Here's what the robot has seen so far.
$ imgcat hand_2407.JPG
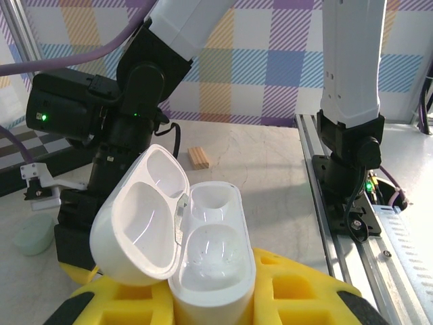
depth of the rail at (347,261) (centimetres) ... 34.5
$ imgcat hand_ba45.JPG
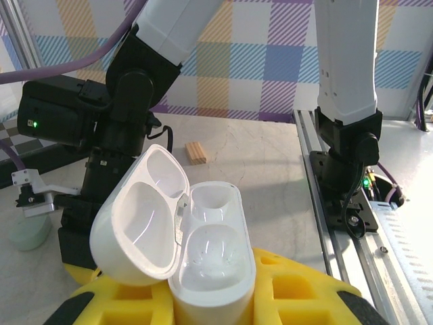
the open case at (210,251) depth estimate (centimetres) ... 6.7
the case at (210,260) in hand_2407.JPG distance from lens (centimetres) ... 6.5
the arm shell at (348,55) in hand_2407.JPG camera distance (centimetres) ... 29.7
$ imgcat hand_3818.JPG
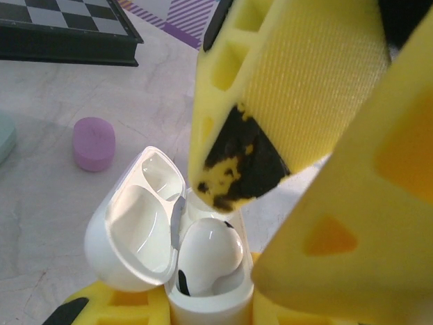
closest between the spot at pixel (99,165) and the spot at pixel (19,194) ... spot at pixel (19,194)
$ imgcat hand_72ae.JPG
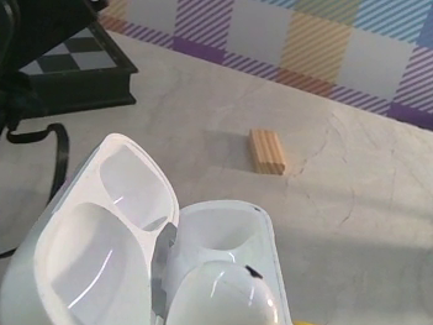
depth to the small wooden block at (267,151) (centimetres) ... 49.8
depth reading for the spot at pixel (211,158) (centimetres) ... 49.8
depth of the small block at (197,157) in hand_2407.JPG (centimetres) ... 51.9
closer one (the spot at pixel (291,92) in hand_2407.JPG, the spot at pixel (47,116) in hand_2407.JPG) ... spot at pixel (47,116) in hand_2407.JPG
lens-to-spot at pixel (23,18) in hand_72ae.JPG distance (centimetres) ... 17.9
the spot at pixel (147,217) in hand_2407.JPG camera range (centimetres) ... 6.7
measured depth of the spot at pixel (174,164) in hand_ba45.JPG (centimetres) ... 10.1
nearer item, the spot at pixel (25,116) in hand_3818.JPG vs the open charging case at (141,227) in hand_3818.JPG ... open charging case at (141,227) in hand_3818.JPG
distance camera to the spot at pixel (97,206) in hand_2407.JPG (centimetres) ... 26.1
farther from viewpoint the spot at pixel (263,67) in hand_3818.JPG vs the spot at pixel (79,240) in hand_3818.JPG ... spot at pixel (79,240) in hand_3818.JPG
